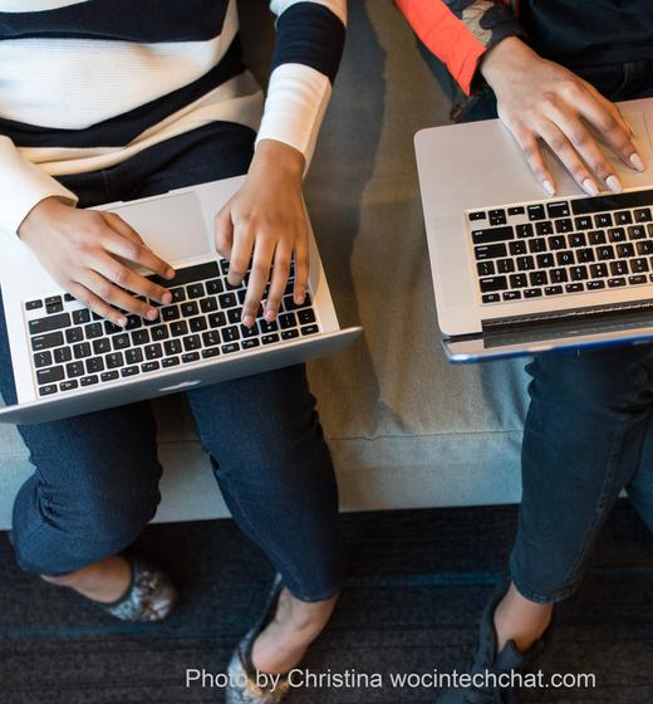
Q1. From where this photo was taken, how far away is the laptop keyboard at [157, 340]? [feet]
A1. 3.9 ft.

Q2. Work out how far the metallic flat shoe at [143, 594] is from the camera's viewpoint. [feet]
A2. 5.0 ft.

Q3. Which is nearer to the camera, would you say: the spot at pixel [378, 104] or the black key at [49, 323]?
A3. The black key at [49, 323].

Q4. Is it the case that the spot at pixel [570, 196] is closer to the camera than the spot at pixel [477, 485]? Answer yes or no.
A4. Yes.

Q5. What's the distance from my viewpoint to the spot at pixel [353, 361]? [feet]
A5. 4.4 ft.

